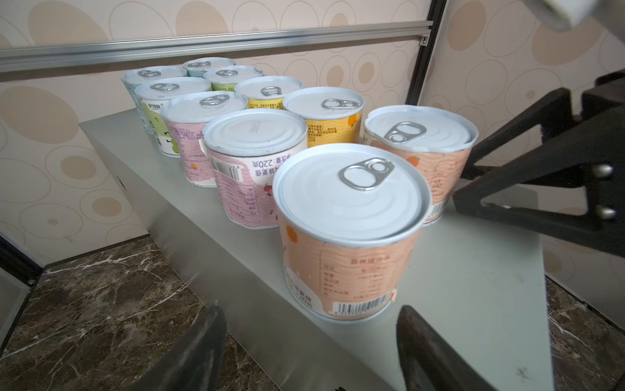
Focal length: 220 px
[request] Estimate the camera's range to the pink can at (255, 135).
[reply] 150 mm
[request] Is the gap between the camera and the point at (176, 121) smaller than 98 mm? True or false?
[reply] false
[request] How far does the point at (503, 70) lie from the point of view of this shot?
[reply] 569 mm
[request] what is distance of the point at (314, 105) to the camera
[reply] 197 mm
